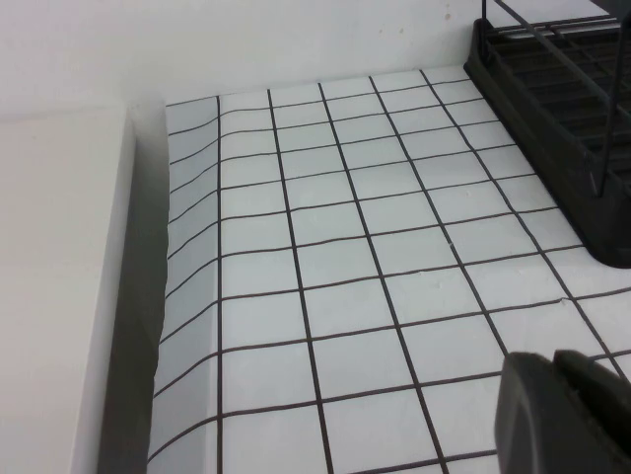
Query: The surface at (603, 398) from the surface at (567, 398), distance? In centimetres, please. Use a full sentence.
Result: The vector from the surface at (603, 398) to the surface at (567, 398) has a length of 0.6 cm.
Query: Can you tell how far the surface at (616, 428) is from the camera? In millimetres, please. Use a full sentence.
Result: Relative to the camera, the surface at (616, 428) sits at a depth of 90 mm.
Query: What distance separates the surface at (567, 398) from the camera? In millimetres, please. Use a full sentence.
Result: Looking through the camera, the surface at (567, 398) is about 93 mm away.
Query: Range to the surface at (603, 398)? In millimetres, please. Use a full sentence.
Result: The surface at (603, 398) lies at roughly 95 mm from the camera.
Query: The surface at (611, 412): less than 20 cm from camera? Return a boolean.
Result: True
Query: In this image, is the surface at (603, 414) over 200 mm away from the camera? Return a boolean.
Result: False
